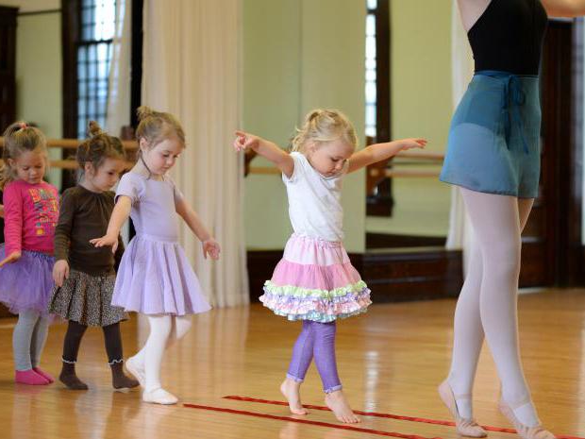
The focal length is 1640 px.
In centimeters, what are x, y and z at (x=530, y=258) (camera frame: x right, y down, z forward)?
(178, 29, 1225)

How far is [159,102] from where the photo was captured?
8.95 m

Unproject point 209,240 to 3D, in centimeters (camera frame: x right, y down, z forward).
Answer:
(-26, 6, 513)

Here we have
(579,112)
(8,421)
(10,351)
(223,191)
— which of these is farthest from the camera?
(579,112)

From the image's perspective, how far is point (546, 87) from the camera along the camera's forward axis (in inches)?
488

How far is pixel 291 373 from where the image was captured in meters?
4.60

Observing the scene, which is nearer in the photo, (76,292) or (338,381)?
(338,381)

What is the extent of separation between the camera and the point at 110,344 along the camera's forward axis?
5250 mm

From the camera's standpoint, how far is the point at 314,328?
4.55 metres

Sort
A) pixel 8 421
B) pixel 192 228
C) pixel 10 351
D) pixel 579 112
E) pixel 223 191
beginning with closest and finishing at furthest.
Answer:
pixel 8 421 < pixel 192 228 < pixel 10 351 < pixel 223 191 < pixel 579 112

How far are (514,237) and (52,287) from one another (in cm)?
207

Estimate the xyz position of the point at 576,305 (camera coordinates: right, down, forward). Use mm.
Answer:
(1769, 536, 10230)

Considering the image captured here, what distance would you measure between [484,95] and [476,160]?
16 cm

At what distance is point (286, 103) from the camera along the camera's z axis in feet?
34.4

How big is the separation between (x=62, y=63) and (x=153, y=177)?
10566 millimetres

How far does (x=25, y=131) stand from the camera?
5.48 meters

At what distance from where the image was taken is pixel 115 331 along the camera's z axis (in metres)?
5.30

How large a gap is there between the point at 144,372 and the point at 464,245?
20.7ft

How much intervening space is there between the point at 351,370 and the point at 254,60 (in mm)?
5052

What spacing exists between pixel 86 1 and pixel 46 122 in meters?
1.23

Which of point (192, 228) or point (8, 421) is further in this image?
point (192, 228)

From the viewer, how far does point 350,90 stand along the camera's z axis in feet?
32.9

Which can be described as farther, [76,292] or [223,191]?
[223,191]
